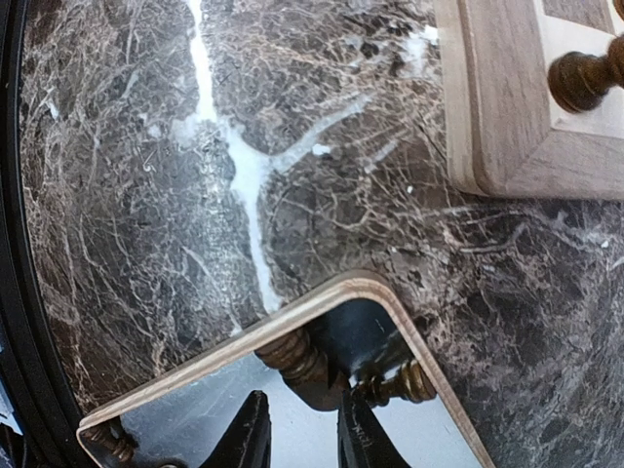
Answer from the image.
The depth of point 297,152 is 4 in.
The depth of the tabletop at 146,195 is 4 in.
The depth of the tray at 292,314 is 4 in.
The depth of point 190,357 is 5 in.
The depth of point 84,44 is 4 in.
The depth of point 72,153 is 4 in.
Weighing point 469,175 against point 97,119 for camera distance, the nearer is point 469,175.
